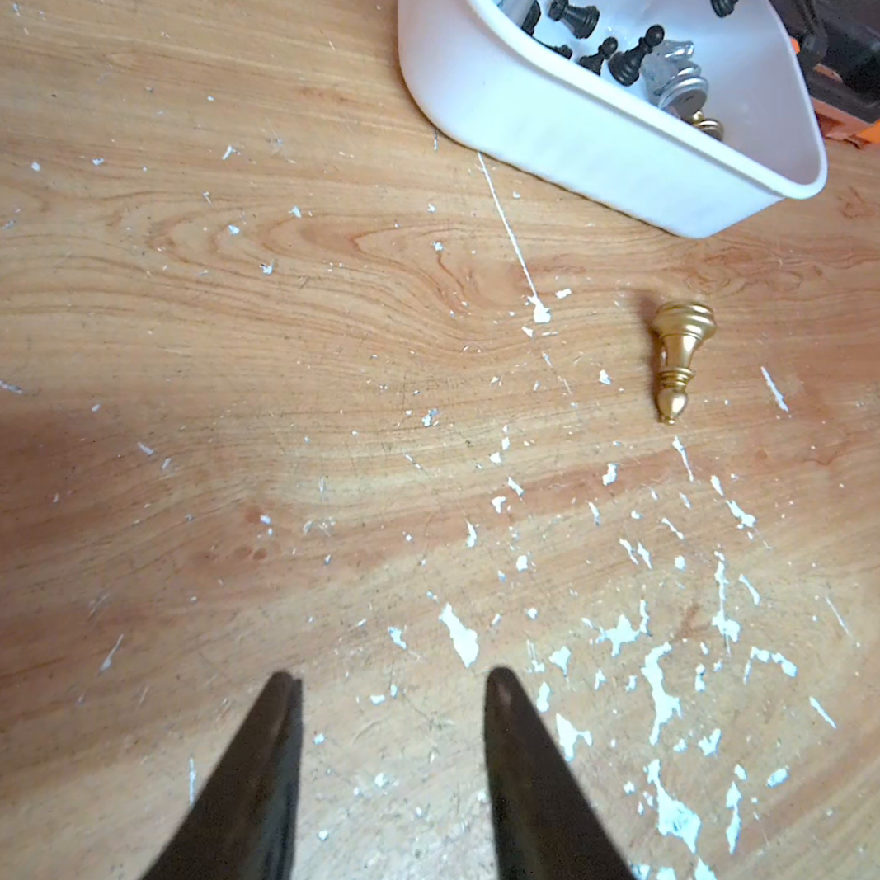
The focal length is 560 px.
Operator: sideways move needed to align with the white storage box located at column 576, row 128 (centimeters)?
Robot: Right by 8.3 centimetres.
Operator: sideways move needed to align with the black pawn located at column 581, row 18 (centimeters)?
Robot: Right by 11.6 centimetres.
Operator: Estimate the distance between the camera and the black pawn located at column 581, row 18. Give it in centimeters.
Robot: About 33.5 centimetres.
Operator: How far forward along the gripper's pointing direction does the white storage box sit relative to the gripper's fingertips (centimeters)?
Robot: About 20.7 centimetres.
